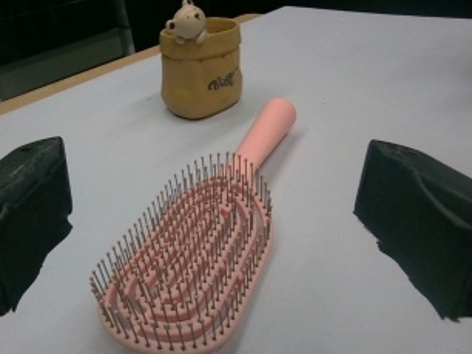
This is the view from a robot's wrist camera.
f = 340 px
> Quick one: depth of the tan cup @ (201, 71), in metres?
Close to 0.304 metres.
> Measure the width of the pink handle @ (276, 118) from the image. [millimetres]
Somewhere near 23 millimetres.
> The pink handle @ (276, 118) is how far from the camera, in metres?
The depth is 0.270 metres.
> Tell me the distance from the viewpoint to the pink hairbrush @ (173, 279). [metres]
Around 0.162 metres.
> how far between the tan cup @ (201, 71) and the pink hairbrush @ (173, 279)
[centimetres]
About 20.1 centimetres.
